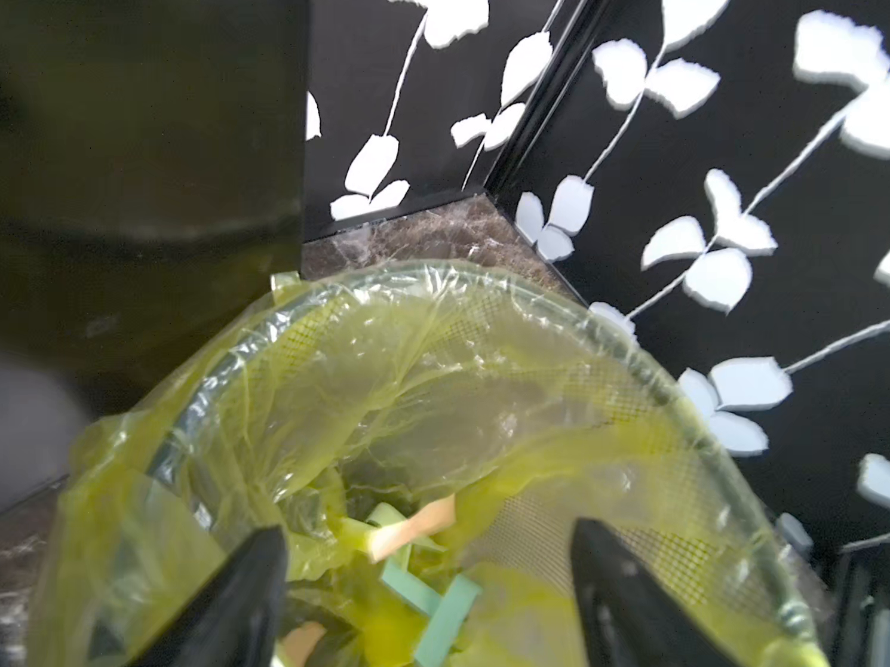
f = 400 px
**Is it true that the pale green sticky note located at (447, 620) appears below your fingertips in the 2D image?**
Yes

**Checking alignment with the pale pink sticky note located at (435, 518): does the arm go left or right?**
Right

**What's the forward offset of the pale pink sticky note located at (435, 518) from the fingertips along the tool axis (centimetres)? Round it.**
16 centimetres

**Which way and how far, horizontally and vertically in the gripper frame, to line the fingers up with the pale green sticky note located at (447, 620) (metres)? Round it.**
Right 0.02 metres, then down 0.23 metres

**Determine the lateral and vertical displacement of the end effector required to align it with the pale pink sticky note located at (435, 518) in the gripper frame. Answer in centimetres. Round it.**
Right 1 centimetre, then down 19 centimetres

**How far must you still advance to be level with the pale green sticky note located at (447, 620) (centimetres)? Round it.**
10 centimetres

